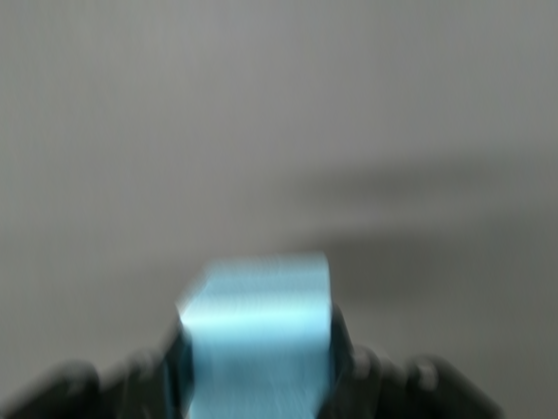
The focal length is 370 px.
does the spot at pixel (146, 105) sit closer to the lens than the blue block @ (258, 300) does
nope

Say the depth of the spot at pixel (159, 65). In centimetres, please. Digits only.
28.1

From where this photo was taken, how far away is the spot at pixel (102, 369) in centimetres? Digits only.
35.7

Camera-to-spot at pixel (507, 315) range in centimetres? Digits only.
31.8

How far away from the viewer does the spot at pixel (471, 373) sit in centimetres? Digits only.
33.5

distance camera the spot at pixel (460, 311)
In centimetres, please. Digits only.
31.9

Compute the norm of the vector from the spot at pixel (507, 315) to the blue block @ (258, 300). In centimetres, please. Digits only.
28.6

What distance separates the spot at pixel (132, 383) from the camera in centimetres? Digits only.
10.8

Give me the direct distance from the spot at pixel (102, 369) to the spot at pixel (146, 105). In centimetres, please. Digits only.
25.4

